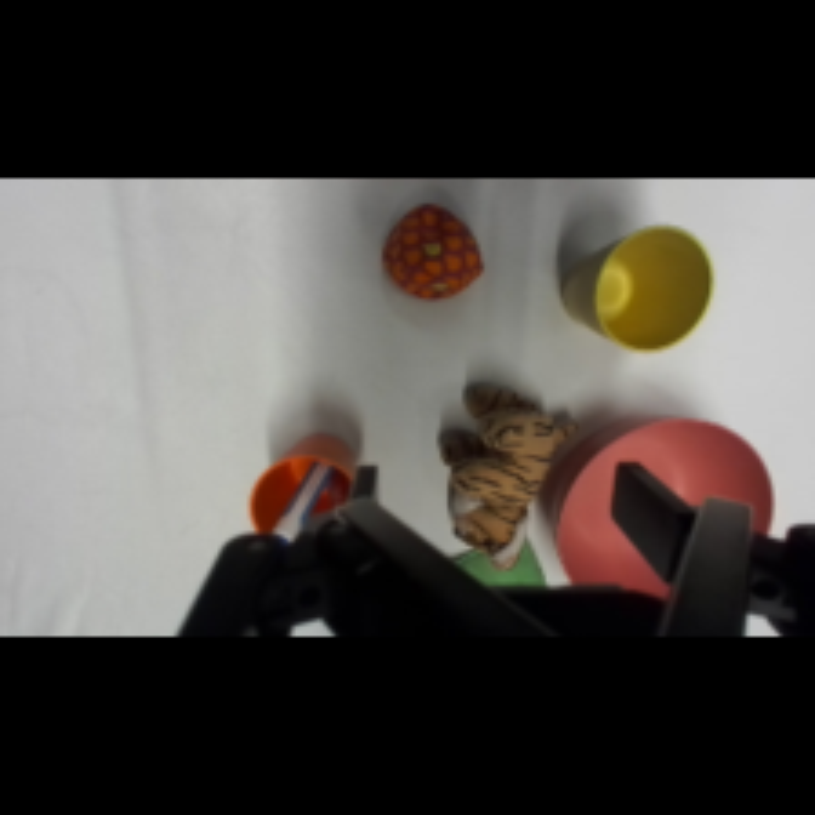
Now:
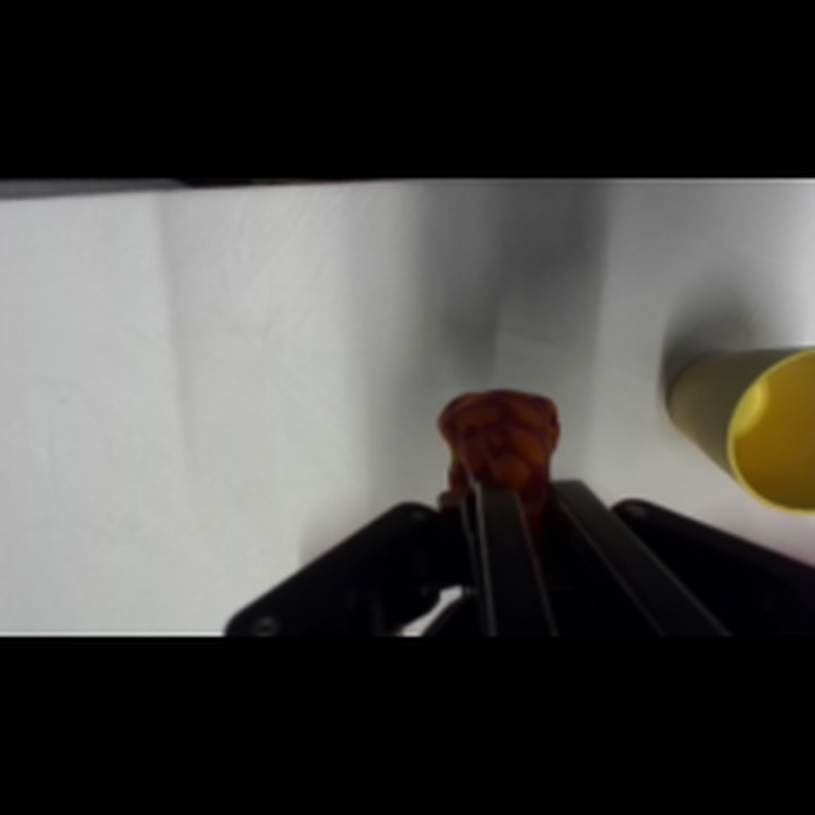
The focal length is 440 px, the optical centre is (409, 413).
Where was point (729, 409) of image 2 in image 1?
[595, 283]
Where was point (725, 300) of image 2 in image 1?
[601, 219]
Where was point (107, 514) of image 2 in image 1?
[83, 403]
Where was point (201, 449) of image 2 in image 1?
[176, 340]
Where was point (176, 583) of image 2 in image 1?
[152, 466]
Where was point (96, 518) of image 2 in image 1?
[72, 407]
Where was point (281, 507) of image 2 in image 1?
[250, 392]
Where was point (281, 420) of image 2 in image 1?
[250, 313]
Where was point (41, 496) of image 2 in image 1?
[16, 387]
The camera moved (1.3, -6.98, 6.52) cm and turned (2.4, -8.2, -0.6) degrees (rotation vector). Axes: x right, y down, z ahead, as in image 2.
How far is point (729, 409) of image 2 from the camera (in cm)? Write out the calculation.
Same point in image 1: (595, 283)
Lens distortion: small
Corrected for the turn = (595, 283) rotated by (-2.4, 8.2, 0.6) degrees = (673, 296)
Disparity in y = 296 − 409 = -113 px
Pixels from centre = 296 − 413 = -117 px
Depth = (focal length × move down − pixels from centre × move ahead) / disparity = (440 × (-6.98) − (-117) × 6.52) / (-113) = (-3071.2 − (-762.84)) / (-113) = -2308.36 / (-113) = 20.4 cm
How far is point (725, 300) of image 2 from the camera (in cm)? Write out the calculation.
Same point in image 1: (601, 219)
Lens distortion: small
Corrected for the turn = (601, 219) rotated by (-2.4, 8.2, 0.6) degrees = (679, 229)
Disparity in y = 229 − 300 = -71 px
Pixels from centre = 229 − 413 = -184 px
Depth = (focal length × move down − pixels from centre × move ahead) / disparity = (440 × (-6.98) − (-184) × 6.52) / (-71) = (-3071.2 − (-1199.68)) / (-71) = -1871.52 / (-71) = 26.4 cm
